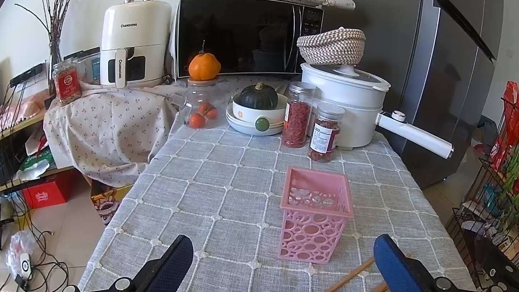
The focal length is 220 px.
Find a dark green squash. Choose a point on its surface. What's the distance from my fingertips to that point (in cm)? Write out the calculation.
Where the fingertips would meet: pixel (284, 233), depth ≈ 13.1 cm
Dark green squash: pixel (257, 97), depth ≈ 52.6 cm
Ahead = object depth − fingertip depth = 52.6 − 13.1 = 39.5 cm
Right of the fingertips ≈ -6.6 cm
Down from the fingertips ≈ -23.0 cm
Straight-line distance = √(ahead² + right² + down²) = √(39.5² + (-6.6)² + (-23.0)²) = 46.2 cm
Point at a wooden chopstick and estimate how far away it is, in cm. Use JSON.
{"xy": [367, 263], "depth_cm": 28.1}
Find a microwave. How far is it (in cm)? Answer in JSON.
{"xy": [251, 32], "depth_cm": 55.5}
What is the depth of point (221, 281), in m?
0.244
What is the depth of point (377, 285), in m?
0.255
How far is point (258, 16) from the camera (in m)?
0.529
